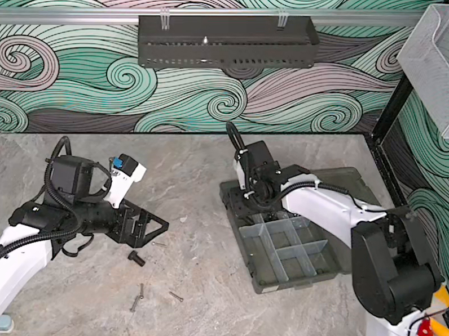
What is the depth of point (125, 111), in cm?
121.2
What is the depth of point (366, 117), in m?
1.237
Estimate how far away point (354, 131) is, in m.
1.276
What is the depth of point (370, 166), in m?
1.162
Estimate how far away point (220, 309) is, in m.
0.898
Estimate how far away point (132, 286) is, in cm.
93.2
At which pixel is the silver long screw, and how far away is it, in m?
(142, 286), 0.932 m
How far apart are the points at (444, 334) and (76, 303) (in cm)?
74.9
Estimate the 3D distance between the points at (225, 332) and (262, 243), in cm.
23.6
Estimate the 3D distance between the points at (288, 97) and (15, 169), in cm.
80.2
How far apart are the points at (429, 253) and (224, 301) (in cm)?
46.8
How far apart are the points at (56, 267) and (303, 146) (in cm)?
77.2
